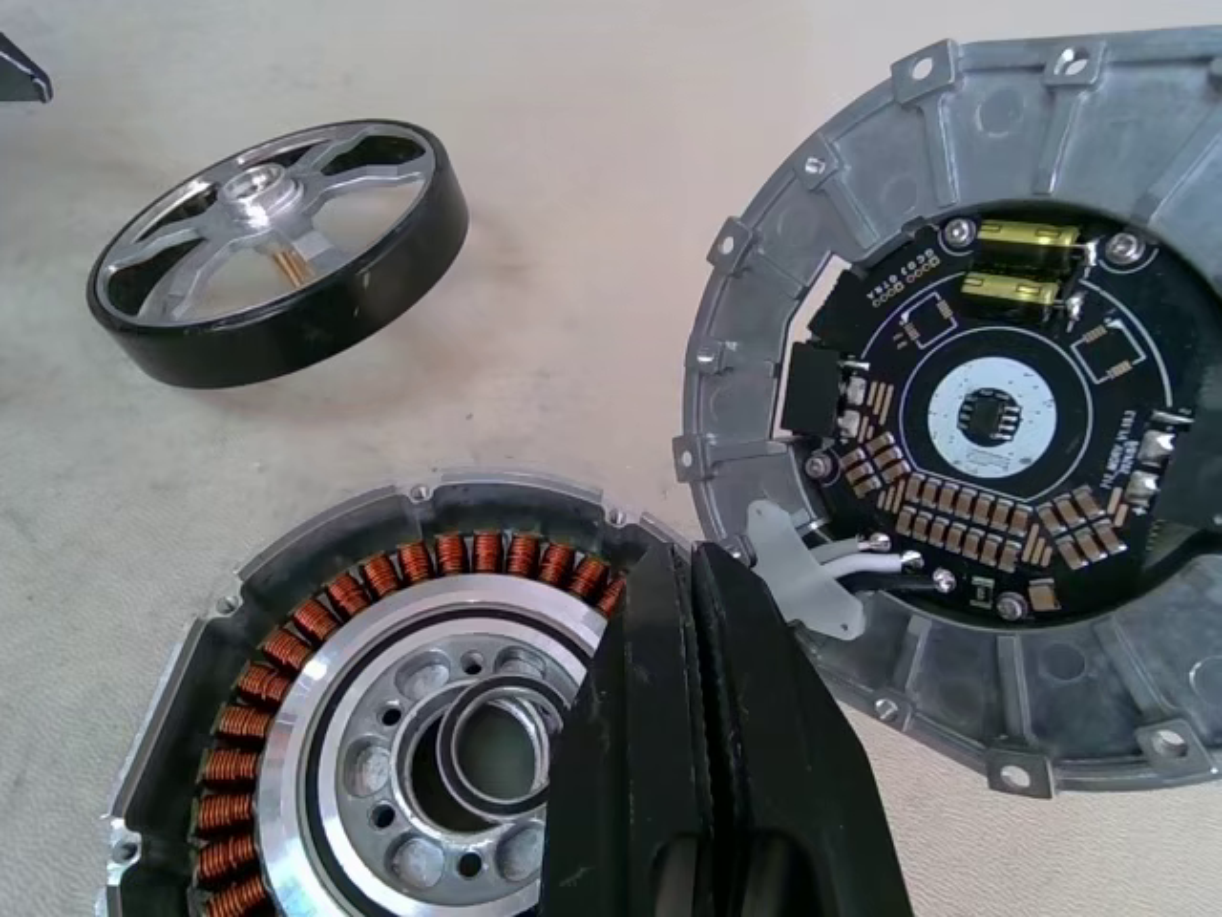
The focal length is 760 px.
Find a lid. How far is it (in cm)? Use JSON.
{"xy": [993, 411], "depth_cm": 9.6}
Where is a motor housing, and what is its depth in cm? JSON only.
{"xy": [373, 715], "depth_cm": 11.3}
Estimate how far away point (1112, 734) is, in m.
0.09
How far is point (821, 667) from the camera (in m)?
0.11
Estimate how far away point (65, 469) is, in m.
0.16
